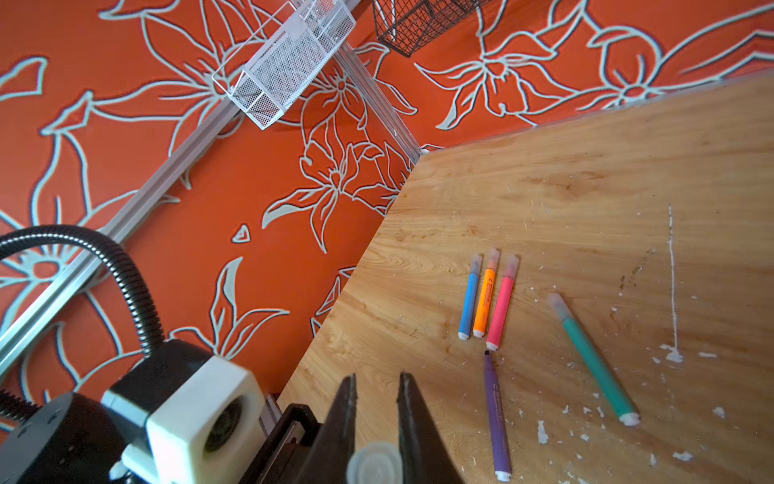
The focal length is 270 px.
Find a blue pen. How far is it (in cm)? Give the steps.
Location: (469, 308)
Edges: (463, 339), (479, 253)
Apparent size = √((479 - 463)² + (339 - 253)²) = 87 px
Actual size ≈ 13.8 cm
Depth = focal length · actual size / apparent size = 270 · 13.8 / 87 = 42.8 cm
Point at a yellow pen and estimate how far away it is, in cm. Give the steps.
Location: (487, 281)
Edges: (478, 337), (494, 249)
Apparent size = √((494 - 478)² + (337 - 249)²) = 89 px
Actual size ≈ 13.6 cm
Depth = focal length · actual size / apparent size = 270 · 13.6 / 89 = 41.3 cm
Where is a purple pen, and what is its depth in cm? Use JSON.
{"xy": [490, 377], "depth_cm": 33.2}
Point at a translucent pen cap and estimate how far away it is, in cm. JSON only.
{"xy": [493, 253], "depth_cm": 43.6}
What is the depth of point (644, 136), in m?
0.391
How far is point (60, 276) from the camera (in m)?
0.417
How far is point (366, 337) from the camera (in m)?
0.531
